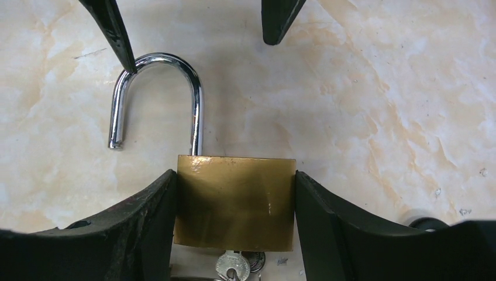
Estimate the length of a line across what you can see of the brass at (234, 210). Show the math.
True size ~ 4.8 cm
Edge pixels: (233, 249), (237, 157)
Size in pixels = sqrt((237 - 233)**2 + (249 - 157)**2) = 92 px
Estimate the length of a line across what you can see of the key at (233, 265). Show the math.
True size ~ 1.9 cm
Edge pixels: (216, 265), (249, 265)
Size in pixels = 249 - 216 = 33 px
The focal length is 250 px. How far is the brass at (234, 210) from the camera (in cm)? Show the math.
Depth = focal length * true size / size in pixels = 250 * 4.8 / 92 = 13.0 cm
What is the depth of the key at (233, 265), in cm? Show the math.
Depth = focal length * true size / size in pixels = 250 * 1.9 / 33 = 14.4 cm
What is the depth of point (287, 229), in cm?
13.2
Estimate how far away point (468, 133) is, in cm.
20.1
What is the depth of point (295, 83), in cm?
18.2
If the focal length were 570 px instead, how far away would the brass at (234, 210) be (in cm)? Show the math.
Depth = focal length * true size / size in pixels = 570 * 4.8 / 92 = 29.7 cm
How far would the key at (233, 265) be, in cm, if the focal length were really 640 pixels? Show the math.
Depth = focal length * true size / size in pixels = 640 * 1.9 / 33 = 36.8 cm
